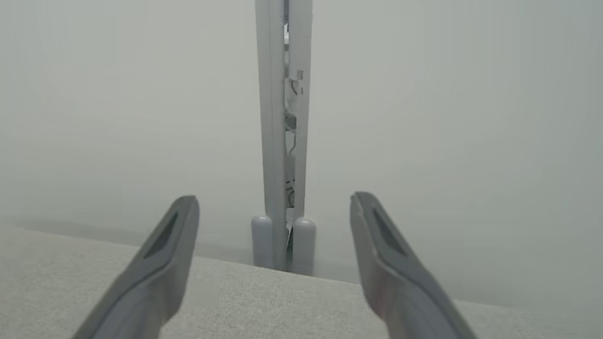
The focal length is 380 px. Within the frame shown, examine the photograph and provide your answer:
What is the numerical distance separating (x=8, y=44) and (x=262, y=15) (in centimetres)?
41.1

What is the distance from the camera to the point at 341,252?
0.65 metres

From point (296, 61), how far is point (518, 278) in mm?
465

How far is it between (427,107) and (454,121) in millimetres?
40

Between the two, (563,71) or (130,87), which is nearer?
(563,71)

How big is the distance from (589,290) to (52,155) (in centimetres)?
89.3

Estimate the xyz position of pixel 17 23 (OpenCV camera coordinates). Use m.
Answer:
(-0.429, -0.220, 0.504)

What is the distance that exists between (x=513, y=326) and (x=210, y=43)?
46.3 cm

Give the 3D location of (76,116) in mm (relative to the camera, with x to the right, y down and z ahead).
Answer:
(-375, -87, 584)

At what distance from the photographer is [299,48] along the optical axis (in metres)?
0.49

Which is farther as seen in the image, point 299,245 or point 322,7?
point 299,245

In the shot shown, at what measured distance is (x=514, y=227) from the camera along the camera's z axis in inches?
22.00

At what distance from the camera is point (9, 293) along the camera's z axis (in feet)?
1.05

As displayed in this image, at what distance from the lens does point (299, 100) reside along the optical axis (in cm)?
52.8

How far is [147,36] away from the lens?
50.2 cm

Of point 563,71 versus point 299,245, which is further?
point 299,245

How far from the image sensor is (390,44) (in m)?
0.47

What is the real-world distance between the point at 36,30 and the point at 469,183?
0.67 m

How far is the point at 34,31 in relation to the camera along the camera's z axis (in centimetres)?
51.0

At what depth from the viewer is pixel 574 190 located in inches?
20.23

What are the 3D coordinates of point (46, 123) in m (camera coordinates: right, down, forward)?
(-0.439, -0.079, 0.595)
